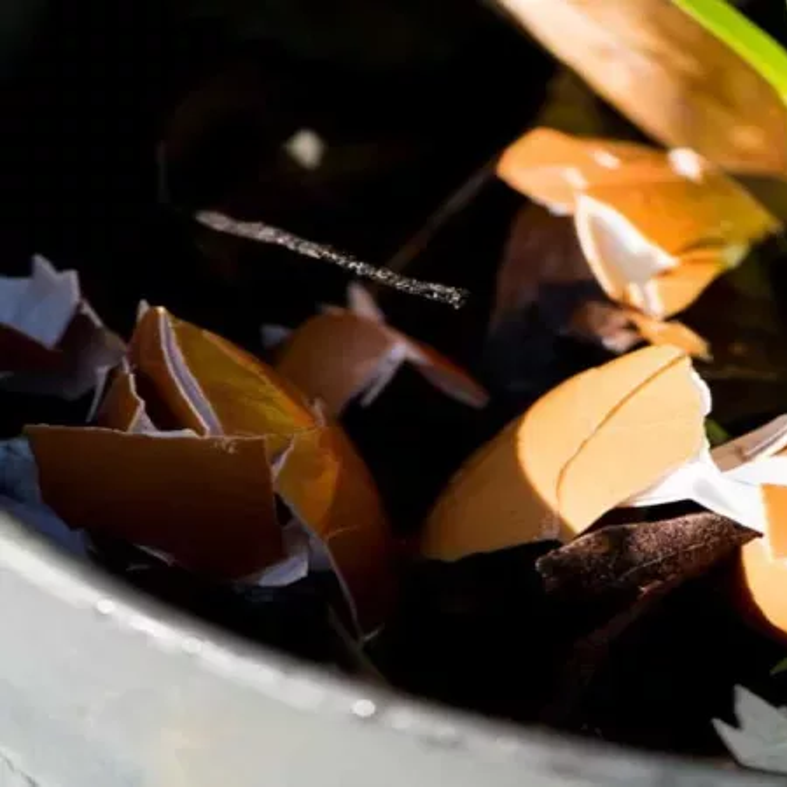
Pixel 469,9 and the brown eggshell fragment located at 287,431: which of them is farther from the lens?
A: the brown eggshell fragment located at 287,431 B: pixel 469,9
B

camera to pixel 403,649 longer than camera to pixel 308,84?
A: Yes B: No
B

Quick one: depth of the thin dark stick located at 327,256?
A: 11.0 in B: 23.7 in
A

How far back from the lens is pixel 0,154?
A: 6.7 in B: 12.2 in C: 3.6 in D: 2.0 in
B

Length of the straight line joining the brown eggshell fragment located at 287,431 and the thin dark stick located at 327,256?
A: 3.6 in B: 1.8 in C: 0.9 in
C

